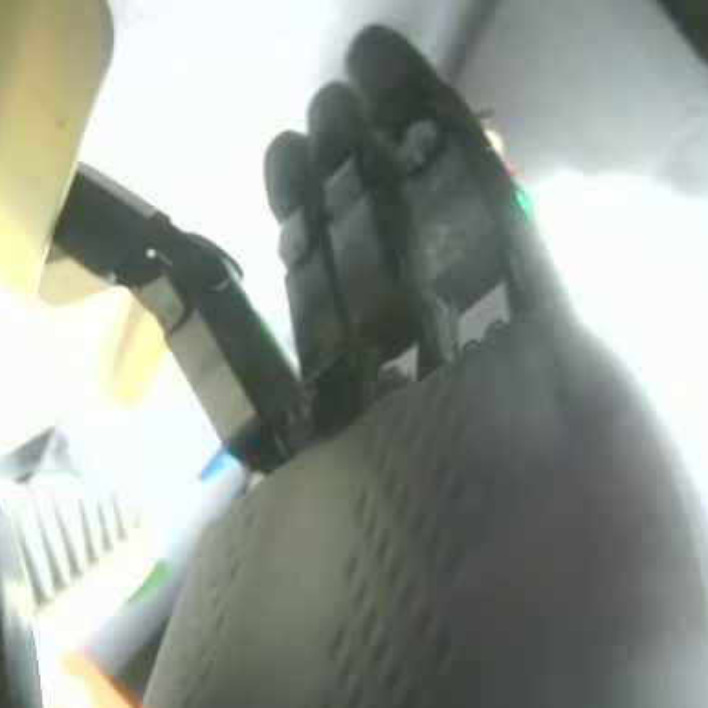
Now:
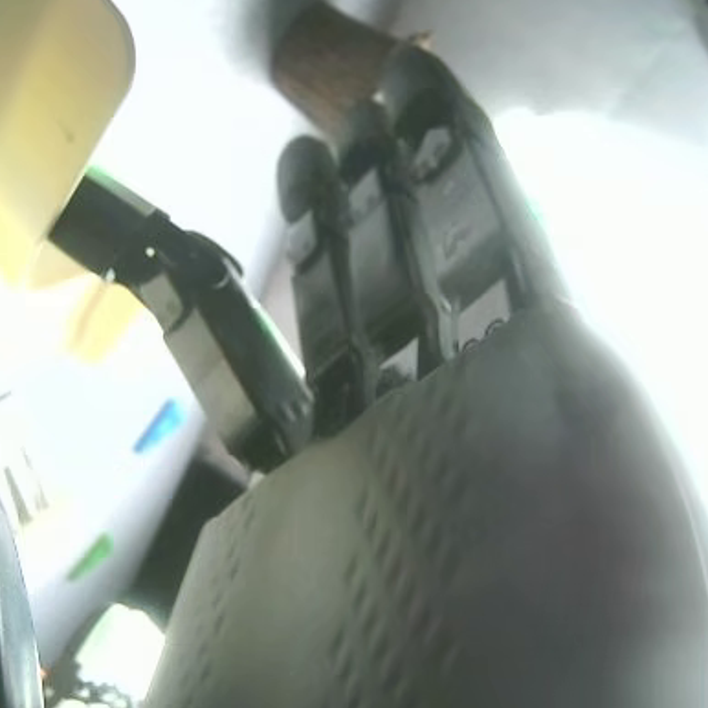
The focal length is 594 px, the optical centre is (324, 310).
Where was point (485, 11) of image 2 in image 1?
[534, 88]
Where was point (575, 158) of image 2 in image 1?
[618, 215]
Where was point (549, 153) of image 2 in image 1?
[594, 210]
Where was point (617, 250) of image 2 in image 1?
[659, 298]
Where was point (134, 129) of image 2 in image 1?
[245, 198]
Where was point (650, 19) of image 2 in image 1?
[684, 96]
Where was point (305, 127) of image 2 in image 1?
hidden
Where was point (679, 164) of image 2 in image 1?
out of view
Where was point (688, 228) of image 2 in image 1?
out of view
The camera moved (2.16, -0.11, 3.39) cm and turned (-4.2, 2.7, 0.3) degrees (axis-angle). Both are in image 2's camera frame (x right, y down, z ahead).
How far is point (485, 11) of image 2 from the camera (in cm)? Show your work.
Same point in image 1: (534, 88)
Lens distortion: small
With the camera's turn undone = (534, 88) rotated by (4.2, -2.7, -0.3) degrees = (508, 40)
Parallax in y = 40 − 11 = 29 px
Pixels from centre = 40 − 310 = -270 px
Depth = (focal length × move down − pixels from centre × move ahead) ÷ parallax = (594 × (-0.11) − (-270) × 3.39) ÷ 29 = (-65.34 − (-915.3)) ÷ 29 = 849.96 ÷ 29 = 29.3 cm
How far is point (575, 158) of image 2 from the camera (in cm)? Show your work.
Same point in image 1: (618, 215)
Lens distortion: small
With the camera's turn undone = (618, 215) rotated by (4.2, -2.7, -0.3) degrees = (587, 171)
Parallax in y = 171 − 158 = 13 px
Pixels from centre = 171 − 310 = -139 px
Depth = (focal length × move down − pixels from centre × move ahead) ÷ parallax = (594 × (-0.11) − (-139) × 3.39) ÷ 13 = (-65.34 − (-471.21)) ÷ 13 = 405.87 ÷ 13 = 31.2 cm
